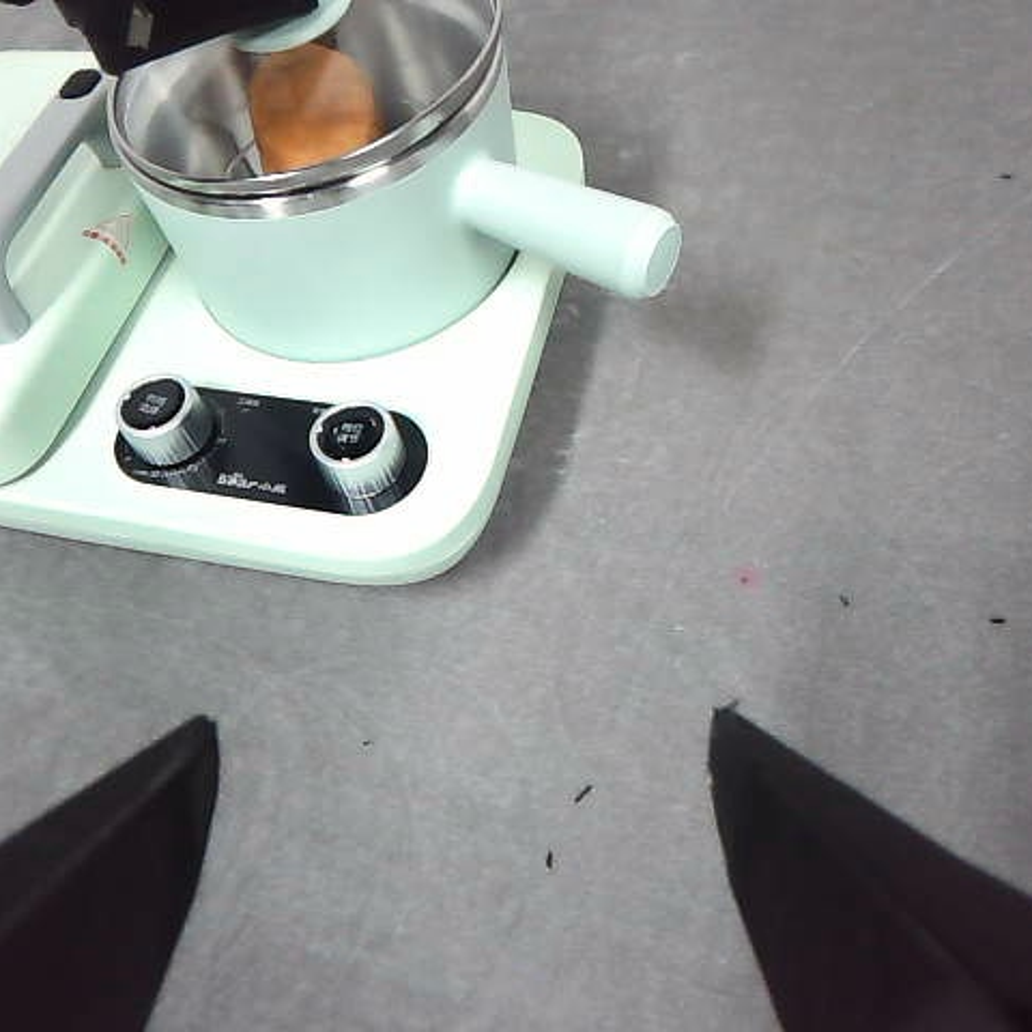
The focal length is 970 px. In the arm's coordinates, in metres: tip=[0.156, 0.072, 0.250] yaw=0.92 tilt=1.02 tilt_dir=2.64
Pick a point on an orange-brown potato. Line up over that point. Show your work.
Orange-brown potato: at (319, 97)
Going straight down, the gripper lands: below the image
Error right in the image ≈ -0.074 m
Error up in the image ≈ 0.295 m
Image right, in the arm's axes = (cos(yaw), sin(yaw)) = (cos(0.92), sin(0.92)) = (0.606, 0.796)
Image up, in the arm's axes = (-sin(yaw), cos(yaw)) = (-0.796, 0.606)
Move = error right × image right + error up × image up = -0.074 × (0.606, 0.796) + 0.295 × (-0.796, 0.606) = (-0.280, 0.120) m
Target = tip + move = (0.156, 0.072) + (-0.280, 0.120) = (-0.124, 0.192) m
Distance to move = √((-0.280)² + 0.120²) = 0.305 m
Already lined up (within 0.02 m)? 0.305 ≥ 0.02, so no
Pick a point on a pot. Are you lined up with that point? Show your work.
Pot: at (338, 239)
Going straight down, the gripper lands: below the image
Error right in the image ≈ -0.070 m
Error up in the image ≈ 0.241 m
Image right, in the arm's axes = (cos(yaw), sin(yaw)) = (cos(0.92), sin(0.92)) = (0.606, 0.796)
Image up, in the arm's axes = (-sin(yaw), cos(yaw)) = (-0.796, 0.606)
Move = error right × image right + error up × image up = -0.070 × (0.606, 0.796) + 0.241 × (-0.796, 0.606) = (-0.234, 0.090) m
Target = tip + move = (0.156, 0.072) + (-0.234, 0.090) = (-0.078, 0.162) m
Distance to move = √((-0.234)² + 0.090²) = 0.251 m
Lined up (within 0.02 m)? 0.251 ≥ 0.02, so no
